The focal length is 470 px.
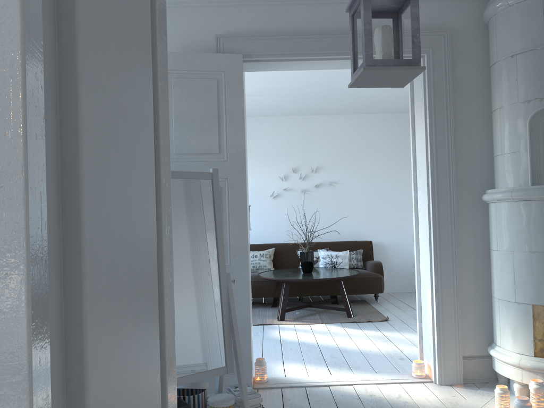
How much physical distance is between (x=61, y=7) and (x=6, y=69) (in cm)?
10

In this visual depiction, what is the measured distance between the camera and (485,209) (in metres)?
3.37

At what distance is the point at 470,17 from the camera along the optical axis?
11.1ft

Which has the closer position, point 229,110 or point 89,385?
point 89,385

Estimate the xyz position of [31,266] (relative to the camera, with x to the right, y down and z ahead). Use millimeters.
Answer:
(-122, 27, 238)

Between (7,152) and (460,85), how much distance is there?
359 centimetres

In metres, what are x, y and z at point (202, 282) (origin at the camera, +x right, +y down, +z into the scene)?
(-0.38, 0.38, 2.56)

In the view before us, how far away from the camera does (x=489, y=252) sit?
3.36 metres

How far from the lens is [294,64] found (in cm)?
342

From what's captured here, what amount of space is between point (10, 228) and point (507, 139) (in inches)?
128

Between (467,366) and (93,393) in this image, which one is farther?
(467,366)

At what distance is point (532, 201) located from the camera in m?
2.83

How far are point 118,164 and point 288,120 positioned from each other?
711 cm

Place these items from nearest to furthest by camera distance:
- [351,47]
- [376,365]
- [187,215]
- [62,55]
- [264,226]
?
[62,55]
[351,47]
[187,215]
[376,365]
[264,226]

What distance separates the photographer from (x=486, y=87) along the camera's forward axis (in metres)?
3.38

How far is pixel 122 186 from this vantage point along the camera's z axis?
0.40 m

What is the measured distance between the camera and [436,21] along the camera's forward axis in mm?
3386

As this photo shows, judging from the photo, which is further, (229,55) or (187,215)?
(229,55)

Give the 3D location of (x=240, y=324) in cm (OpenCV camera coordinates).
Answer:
(-21, 77, 323)

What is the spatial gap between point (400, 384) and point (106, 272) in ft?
11.0

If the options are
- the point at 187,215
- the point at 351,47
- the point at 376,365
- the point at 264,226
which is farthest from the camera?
the point at 264,226

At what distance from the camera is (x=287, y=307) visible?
634 cm

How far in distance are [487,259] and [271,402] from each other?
71.4 inches
